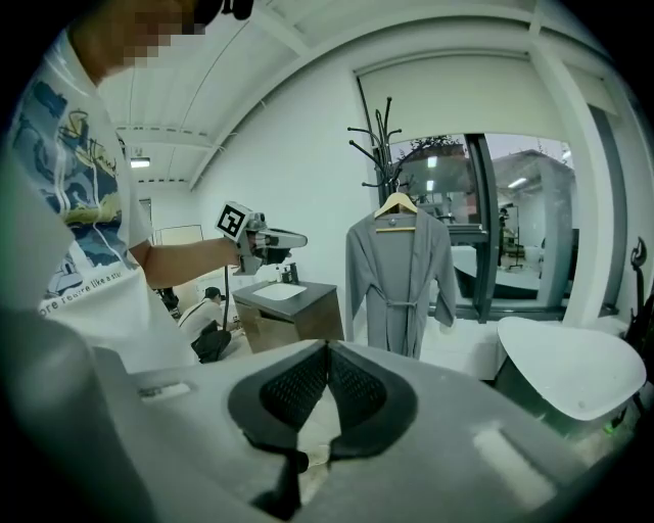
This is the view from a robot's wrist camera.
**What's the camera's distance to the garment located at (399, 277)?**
approx. 633 mm

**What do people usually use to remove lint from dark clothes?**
A lint roller

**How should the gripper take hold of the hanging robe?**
Pinch a fold of the fabric gently and move slowly so the robe doesn't snag or pull the hanger down.

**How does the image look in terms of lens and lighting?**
It is a brightly lit wide-angle view with curved distortion and dark corners.

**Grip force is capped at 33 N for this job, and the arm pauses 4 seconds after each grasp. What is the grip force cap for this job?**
The grip force is capped at 33 N.

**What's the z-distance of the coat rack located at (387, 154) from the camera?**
approx. 589 mm

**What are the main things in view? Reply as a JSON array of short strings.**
["grey robe on a wooden hanger", "dark coat rack", "person in a printed white shirt", "handheld device with a square black-and-white marker", "grey cabinet", "white rounded chair or table", "window with a roller blind", "black gripper jaws"]

